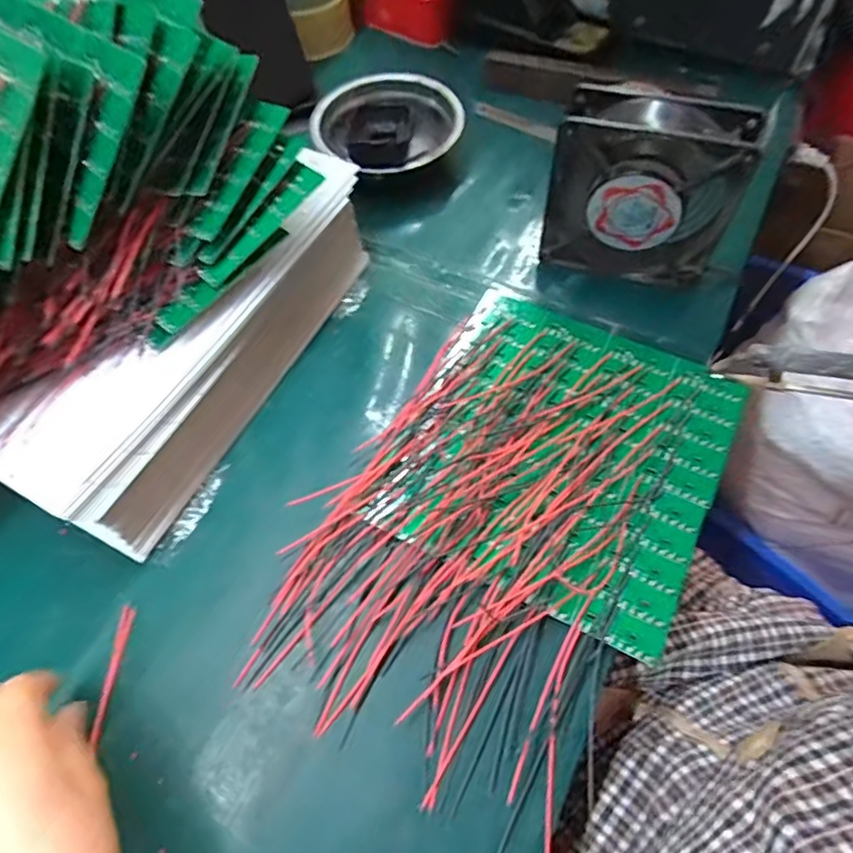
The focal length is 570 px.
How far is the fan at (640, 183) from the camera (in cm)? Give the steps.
Edge pixels: (556, 131), (756, 169)
True span ≈ 14.2 cm
Span in the image = √((756 − 556)² + (169 − 131)²) = 204 px
Distance = focal length × true span ÷ span in the image = 570 × 14.2 ÷ 204 = 39.7 cm
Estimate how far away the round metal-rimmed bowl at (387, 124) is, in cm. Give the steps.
Edge pixels: (309, 135), (465, 113)
True span ≈ 13.9 cm
Span in the image = √((465 − 309)² + (135 − 113)²) = 158 px
Distance = focal length × true span ÷ span in the image = 570 × 13.9 ÷ 158 = 50.1 cm
